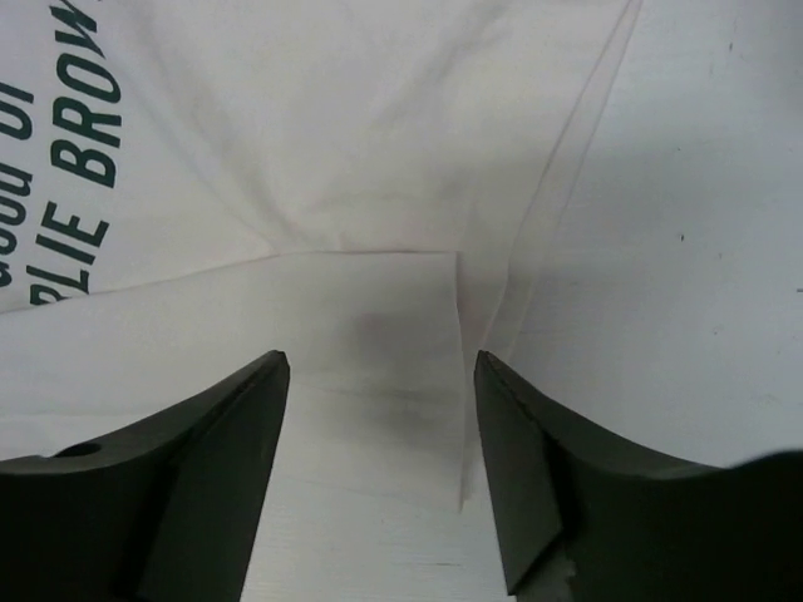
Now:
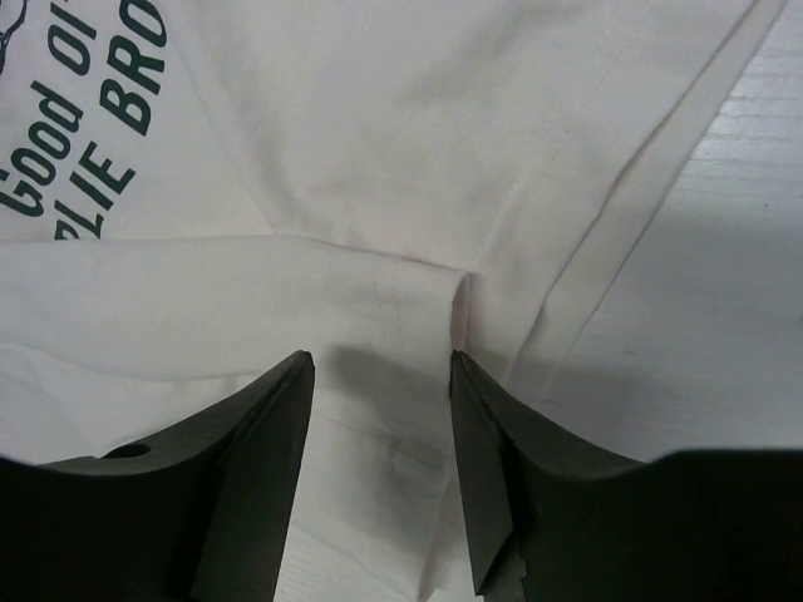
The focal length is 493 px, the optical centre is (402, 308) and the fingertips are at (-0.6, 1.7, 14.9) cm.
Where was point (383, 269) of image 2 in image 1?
[378, 264]
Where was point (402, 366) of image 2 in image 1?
[408, 337]
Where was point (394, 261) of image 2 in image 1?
[388, 256]
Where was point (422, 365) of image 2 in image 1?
[431, 333]
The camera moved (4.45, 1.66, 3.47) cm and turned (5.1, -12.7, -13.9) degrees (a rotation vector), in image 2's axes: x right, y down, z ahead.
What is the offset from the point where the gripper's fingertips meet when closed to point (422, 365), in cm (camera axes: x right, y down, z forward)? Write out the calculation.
In image 1: (431, 333)
Lens distortion: small
Corrected for the turn = (431, 333) rotated by (-5.1, 12.7, 13.9) degrees = (531, 399)
Shift in x = 531 - 422 = 109 px
Pixels from centre = 531 - 402 = 129 px
Depth = (focal length · move right - pixels from centre · move ahead) / shift = (493 · 4.45 - 129 · 3.47) / 109 = (2193.85 - 447.63) / 109 = 1746.22 / 109 = 16.0 cm
Right of the camera = (x - centre x) · depth / focal length = (422 - 402) · 16.0 / 493 = 0.6 cm
Down from the camera = (y - centre y) · depth / focal length = (365 - 308) · 16.0 / 493 = 1.8 cm
From the fingertips = (right, down, depth) - fingertips = (0.6, 1.8, 16.0) - (-0.6, 1.7, 14.9) = (1.2, 0.1, 1.1) cm
Between the fingers? maybe
